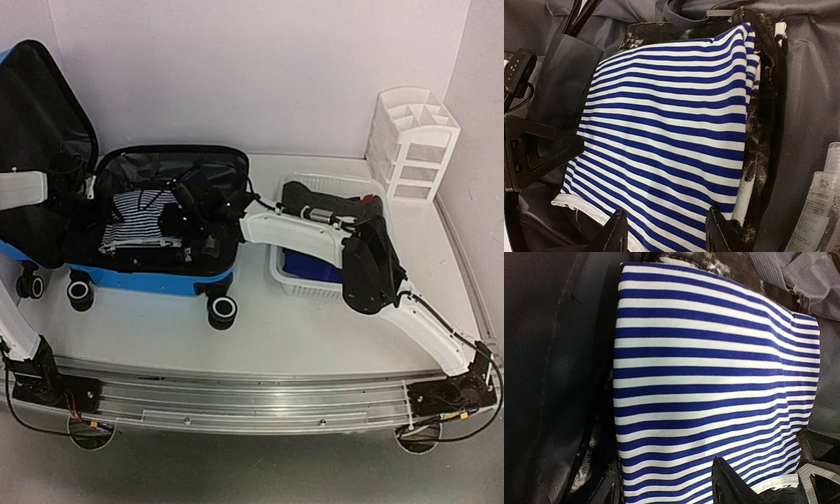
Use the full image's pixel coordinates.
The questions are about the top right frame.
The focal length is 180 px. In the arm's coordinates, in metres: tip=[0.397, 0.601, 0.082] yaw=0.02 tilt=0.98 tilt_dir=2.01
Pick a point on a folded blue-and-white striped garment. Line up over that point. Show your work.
Folded blue-and-white striped garment: pixel (672, 131)
Where the gripper would land: (677, 216)
Gap right in the picture ≈ -0.001 m
Gap up in the picture ≈ 0.056 m
Picture right, in the arm's axes = (cos(yaw), sin(yaw)) = (cos(0.02), sin(0.02)) = (1.000, 0.020)
Picture up, in the arm's axes = (-sin(yaw), cos(yaw)) = (-0.020, 1.000)
Move = gap right × picture right + gap up × picture up = -0.001 × (1.000, 0.020) + 0.056 × (-0.020, 1.000) = (-0.002, 0.056) m
Goal = tip + move = (0.397, 0.601) + (-0.002, 0.056) = (0.395, 0.657) m
Distance to move = √((-0.002)² + 0.056²) = 0.056 m
Lined up before the move (within 0.02 m)? 0.056 ≥ 0.02, so no
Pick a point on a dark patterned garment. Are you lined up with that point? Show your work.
Dark patterned garment: pixel (761, 136)
Where the gripper would land: (677, 216)
Gap right in the picture ≈ 0.056 m
Gap up in the picture ≈ 0.043 m
Picture right, in the arm's axes = (cos(yaw), sin(yaw)) = (cos(0.02), sin(0.02)) = (1.000, 0.020)
Picture up, in the arm's axes = (-sin(yaw), cos(yaw)) = (-0.020, 1.000)
Move = gap right × picture right + gap up × picture up = 0.056 × (1.000, 0.020) + 0.043 × (-0.020, 1.000) = (0.055, 0.044) m
Goal = tip + move = (0.397, 0.601) + (0.055, 0.044) = (0.452, 0.645) m
Distance to move = √(0.055² + 0.044²) = 0.070 m
Lined up (within 0.02 m)? 0.070 ≥ 0.02, so no
